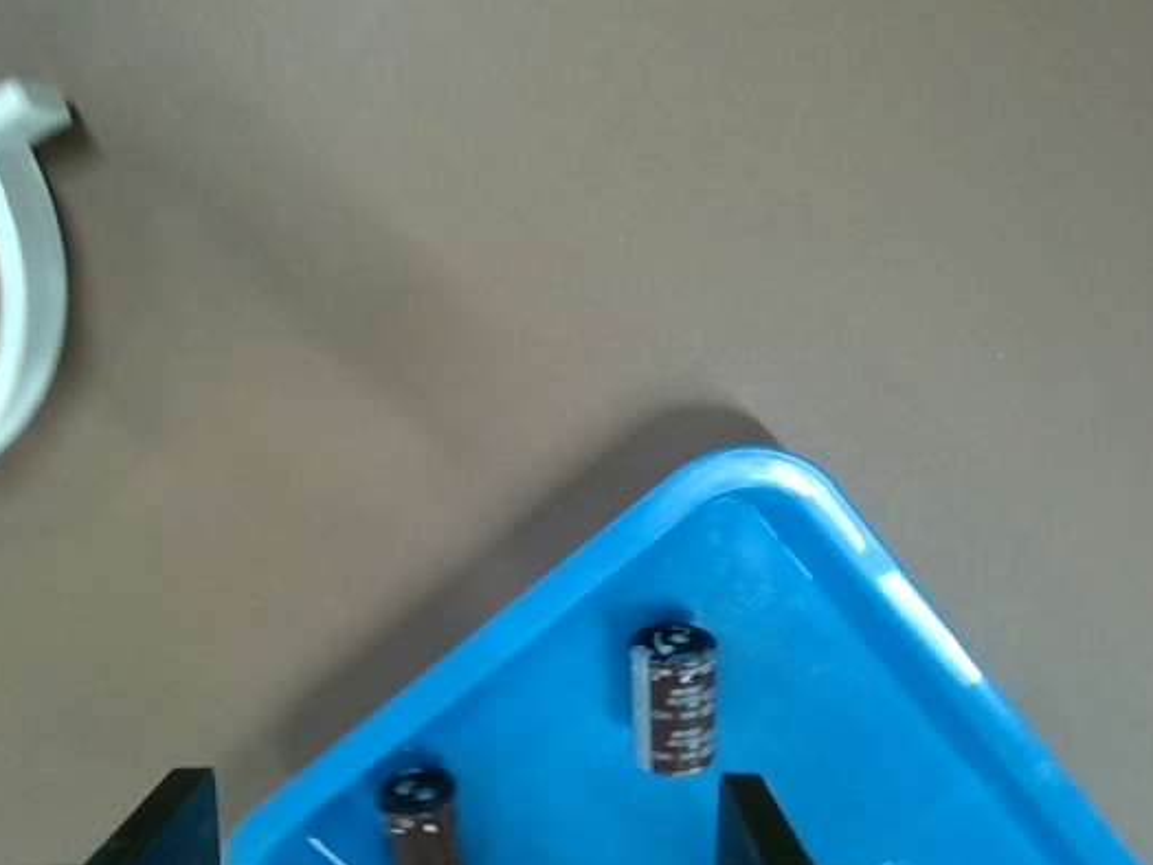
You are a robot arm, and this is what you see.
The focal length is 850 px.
What's the actual width across one of the capacitors?
2.8 cm

How long is one of the capacitors at its longest point?
5.2 cm

